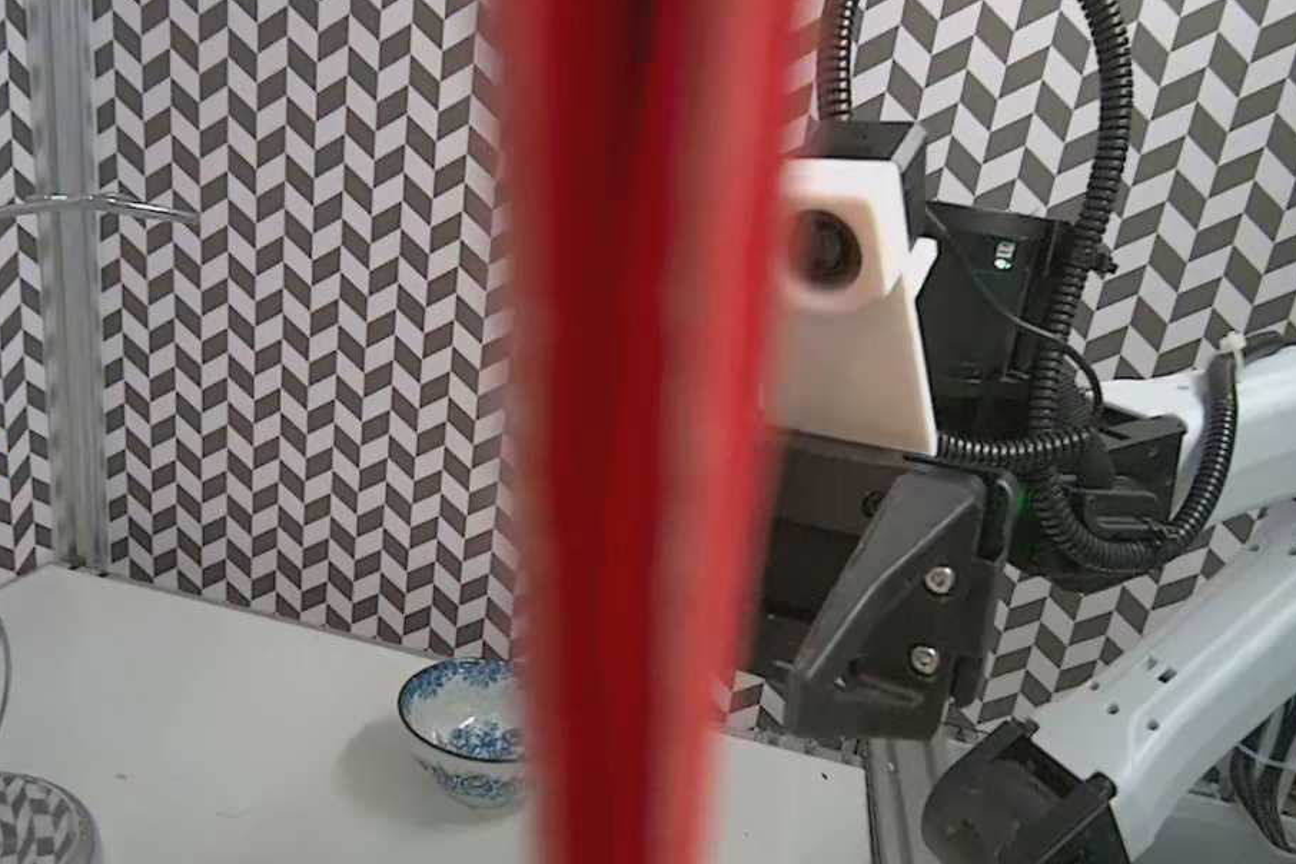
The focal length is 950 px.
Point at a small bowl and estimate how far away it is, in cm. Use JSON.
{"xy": [457, 707], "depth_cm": 65.5}
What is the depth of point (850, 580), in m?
0.238
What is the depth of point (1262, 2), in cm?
61.6
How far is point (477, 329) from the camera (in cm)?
77.9
